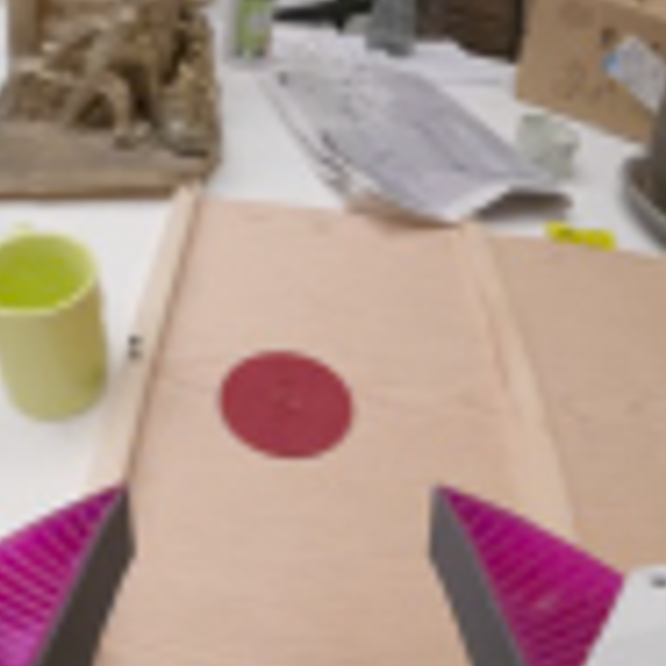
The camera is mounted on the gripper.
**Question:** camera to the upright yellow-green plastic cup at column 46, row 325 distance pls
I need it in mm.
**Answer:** approx. 319 millimeters

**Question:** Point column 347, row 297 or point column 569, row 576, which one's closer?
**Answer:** point column 569, row 576

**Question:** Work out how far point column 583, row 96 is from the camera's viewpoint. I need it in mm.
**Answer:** approx. 907 millimeters

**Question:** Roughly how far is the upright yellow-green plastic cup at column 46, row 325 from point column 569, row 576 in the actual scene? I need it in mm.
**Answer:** approx. 294 millimeters

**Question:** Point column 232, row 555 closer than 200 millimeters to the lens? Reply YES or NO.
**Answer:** NO

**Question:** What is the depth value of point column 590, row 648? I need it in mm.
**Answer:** approx. 88 millimeters

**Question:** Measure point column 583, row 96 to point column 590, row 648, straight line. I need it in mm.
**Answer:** approx. 994 millimeters

